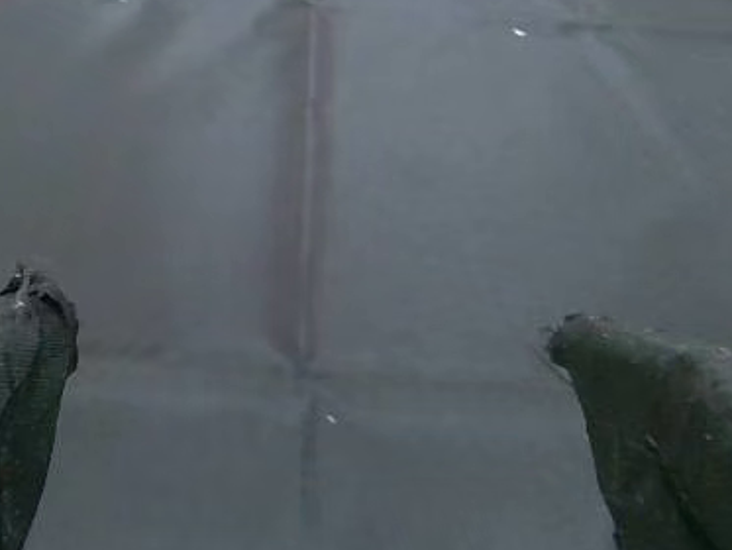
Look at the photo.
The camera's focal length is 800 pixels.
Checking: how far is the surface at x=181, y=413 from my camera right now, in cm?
It's 20.3 centimeters away.
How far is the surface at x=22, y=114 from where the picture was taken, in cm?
It's roughly 28.3 centimeters from the lens.
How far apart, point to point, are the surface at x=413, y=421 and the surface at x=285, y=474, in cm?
I get 3.7 centimeters.
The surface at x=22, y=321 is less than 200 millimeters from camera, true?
Yes
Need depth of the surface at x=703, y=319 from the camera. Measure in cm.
Roughly 25.1 centimeters from the viewpoint.
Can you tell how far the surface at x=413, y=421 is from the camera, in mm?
The surface at x=413, y=421 sits about 212 millimeters away.
